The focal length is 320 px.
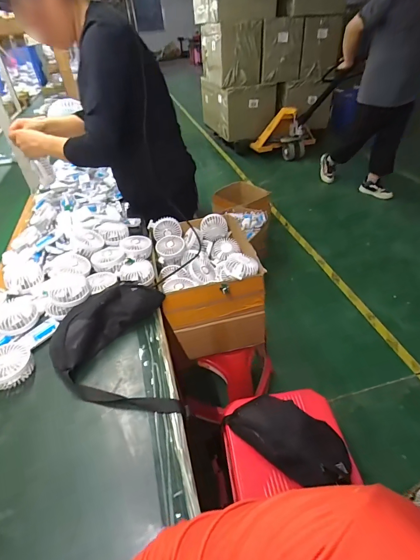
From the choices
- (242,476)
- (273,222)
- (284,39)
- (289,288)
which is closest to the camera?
(242,476)

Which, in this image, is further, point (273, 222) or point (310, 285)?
point (273, 222)

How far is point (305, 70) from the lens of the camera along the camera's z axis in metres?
2.362

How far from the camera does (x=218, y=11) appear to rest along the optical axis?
2.229 meters

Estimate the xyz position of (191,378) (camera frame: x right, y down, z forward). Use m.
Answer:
(-0.074, 0.393, 1.284)

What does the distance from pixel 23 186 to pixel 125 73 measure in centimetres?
84.1

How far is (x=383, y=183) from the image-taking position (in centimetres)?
205.0

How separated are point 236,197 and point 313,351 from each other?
1057 mm

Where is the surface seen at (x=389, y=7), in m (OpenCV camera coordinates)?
(0.800, -1.216, 1.437)

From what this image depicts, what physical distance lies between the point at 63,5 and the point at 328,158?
1.951 m

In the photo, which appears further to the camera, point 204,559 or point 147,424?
point 147,424

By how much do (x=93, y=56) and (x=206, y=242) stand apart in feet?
1.782

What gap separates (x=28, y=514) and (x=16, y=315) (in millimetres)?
380

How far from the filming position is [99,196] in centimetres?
110.3

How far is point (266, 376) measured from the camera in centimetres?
123.3

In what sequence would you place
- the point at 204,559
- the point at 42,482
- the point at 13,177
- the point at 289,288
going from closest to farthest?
the point at 204,559 < the point at 42,482 < the point at 13,177 < the point at 289,288

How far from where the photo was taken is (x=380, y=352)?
143.6 centimetres

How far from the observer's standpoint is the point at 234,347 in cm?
89.1

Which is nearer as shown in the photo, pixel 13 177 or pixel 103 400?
pixel 103 400

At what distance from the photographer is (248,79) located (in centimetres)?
246.4

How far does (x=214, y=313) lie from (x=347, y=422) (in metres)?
0.829

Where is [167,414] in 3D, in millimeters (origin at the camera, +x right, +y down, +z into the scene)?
(-76, 237, 568)

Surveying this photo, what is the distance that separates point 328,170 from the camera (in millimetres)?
2351
